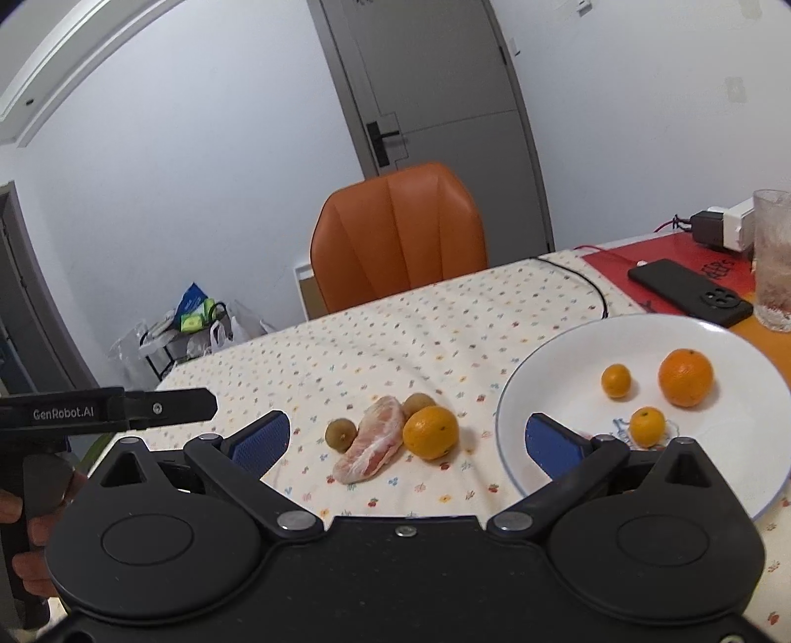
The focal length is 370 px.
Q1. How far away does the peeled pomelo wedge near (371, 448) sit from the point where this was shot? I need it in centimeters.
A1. 26.3 cm

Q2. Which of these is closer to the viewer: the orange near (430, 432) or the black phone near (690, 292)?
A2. The orange

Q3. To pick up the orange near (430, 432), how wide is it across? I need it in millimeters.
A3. 39 mm

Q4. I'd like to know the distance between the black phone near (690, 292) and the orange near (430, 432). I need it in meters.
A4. 0.320 m

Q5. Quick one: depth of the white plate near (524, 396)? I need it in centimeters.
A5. 24.3 cm

